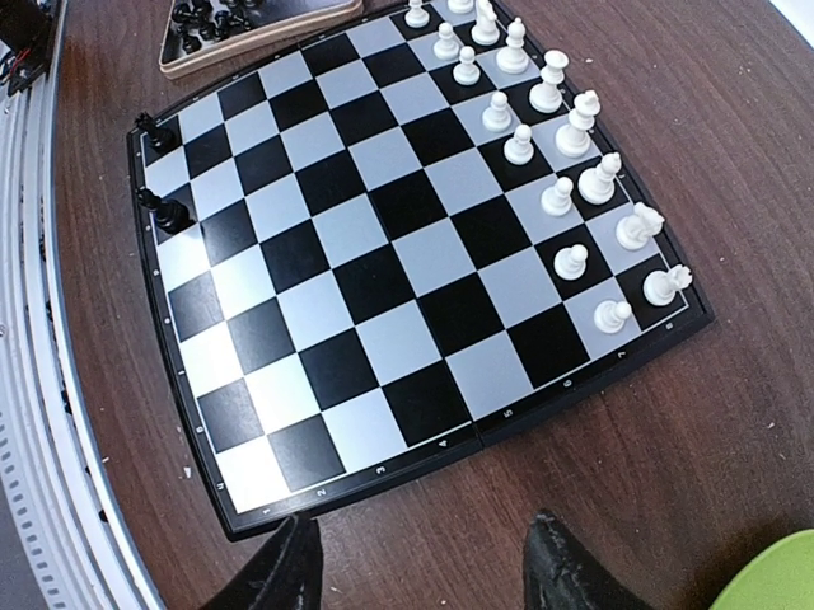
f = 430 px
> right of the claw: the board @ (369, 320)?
No.
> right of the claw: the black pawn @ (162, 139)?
No.
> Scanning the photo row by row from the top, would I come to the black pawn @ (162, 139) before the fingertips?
Yes.
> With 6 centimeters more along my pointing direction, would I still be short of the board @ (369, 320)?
Yes.
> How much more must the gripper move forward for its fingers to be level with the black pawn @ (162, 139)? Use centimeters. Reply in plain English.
The forward distance from the fingertips along the approach axis to the black pawn @ (162, 139) is 19.7 centimeters.
